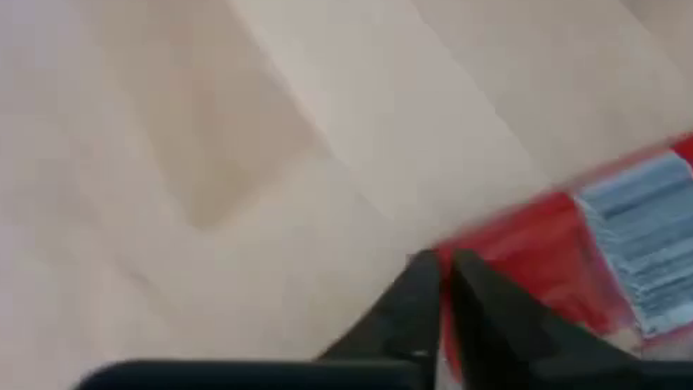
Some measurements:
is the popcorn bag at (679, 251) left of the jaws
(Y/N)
N.
